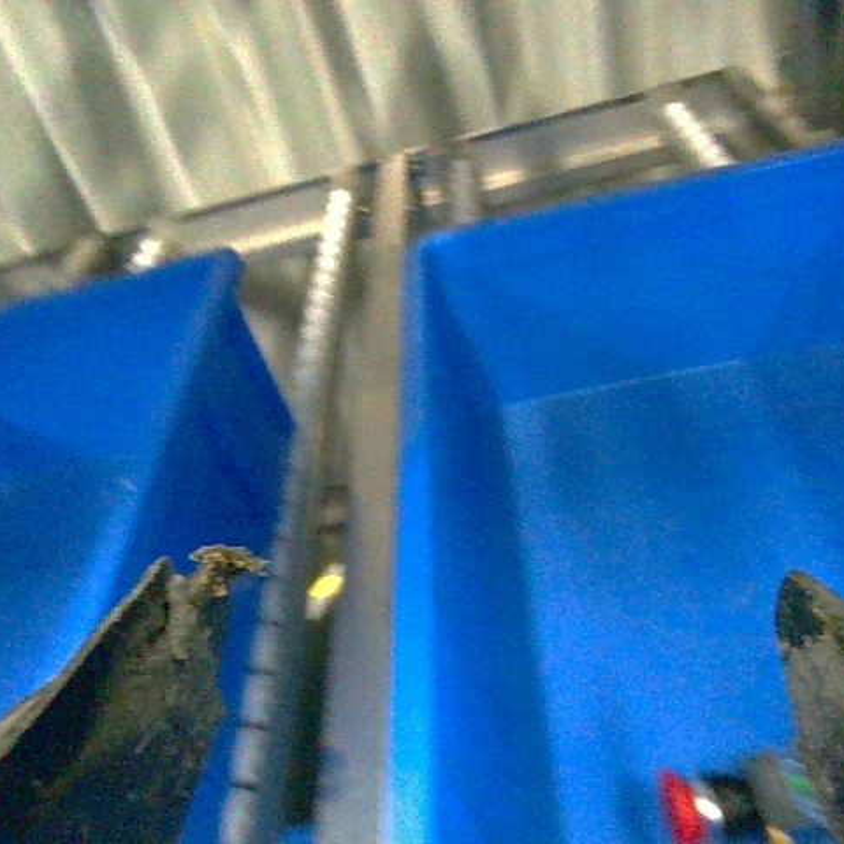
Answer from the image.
In the end effector frame, what up/down move lines me up with the red button @ (x=684, y=814)? Tell me briefly.
Move 9.2 in down.
Looking at the image, is the red button @ (x=684, y=814) situated on the gripper's left or right? Tell me briefly.
I'm going with right.
How far forward of the tool tip is the red button @ (x=684, y=814), along the tool axis? Tell me briefly.
Around 4.2 in forward.
